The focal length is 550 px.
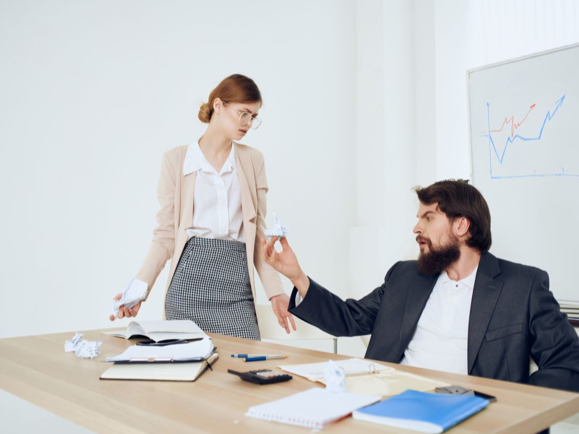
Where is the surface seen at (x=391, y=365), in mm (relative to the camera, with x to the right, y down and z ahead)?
(259, 377, 1402)

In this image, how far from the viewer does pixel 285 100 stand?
13.1 ft

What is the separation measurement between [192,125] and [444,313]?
2.10 m

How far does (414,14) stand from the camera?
433cm

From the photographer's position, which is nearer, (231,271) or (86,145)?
(231,271)

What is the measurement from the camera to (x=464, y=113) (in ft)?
14.2

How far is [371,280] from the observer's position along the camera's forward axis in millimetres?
4104

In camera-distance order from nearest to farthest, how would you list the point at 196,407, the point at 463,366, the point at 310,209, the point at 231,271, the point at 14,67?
the point at 196,407 → the point at 463,366 → the point at 231,271 → the point at 14,67 → the point at 310,209

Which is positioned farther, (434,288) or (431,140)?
(431,140)

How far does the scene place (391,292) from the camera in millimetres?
2029

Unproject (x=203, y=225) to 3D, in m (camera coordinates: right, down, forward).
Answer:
(-0.34, 0.04, 2.19)

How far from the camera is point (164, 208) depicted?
222 cm

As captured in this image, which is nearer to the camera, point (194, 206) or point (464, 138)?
point (194, 206)

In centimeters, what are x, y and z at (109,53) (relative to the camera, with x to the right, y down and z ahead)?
(-100, -91, 310)

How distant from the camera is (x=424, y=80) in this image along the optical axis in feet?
14.0

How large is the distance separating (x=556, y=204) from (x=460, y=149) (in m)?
1.52

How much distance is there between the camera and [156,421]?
3.14 feet

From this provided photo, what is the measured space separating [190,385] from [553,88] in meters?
2.55

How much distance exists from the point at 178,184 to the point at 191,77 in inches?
57.2

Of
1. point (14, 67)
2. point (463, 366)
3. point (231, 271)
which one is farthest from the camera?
point (14, 67)

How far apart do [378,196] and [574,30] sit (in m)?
1.73

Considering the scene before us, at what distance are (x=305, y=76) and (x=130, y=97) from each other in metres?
1.44

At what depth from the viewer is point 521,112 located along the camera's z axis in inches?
119
